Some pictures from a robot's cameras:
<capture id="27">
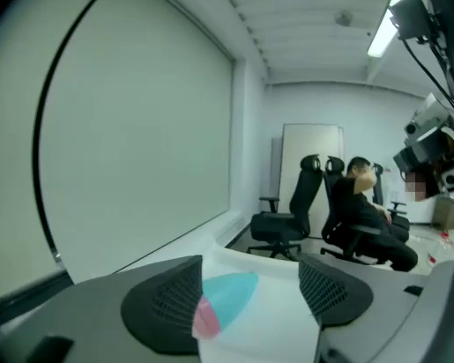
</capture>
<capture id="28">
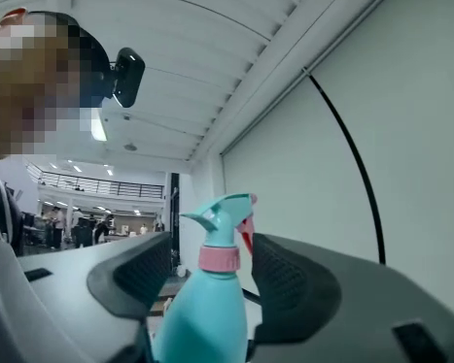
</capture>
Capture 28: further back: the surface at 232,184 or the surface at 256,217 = surface at 232,184
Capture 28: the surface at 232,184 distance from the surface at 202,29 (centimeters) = 194.1
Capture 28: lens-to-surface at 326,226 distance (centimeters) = 99.4
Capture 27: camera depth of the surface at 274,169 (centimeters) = 245.9
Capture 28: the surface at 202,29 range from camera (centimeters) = 87.1
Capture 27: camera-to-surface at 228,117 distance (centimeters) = 169.2
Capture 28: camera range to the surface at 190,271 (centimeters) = 290.0
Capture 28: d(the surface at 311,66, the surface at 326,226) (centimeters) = 135.3
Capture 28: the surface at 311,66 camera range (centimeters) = 100.4
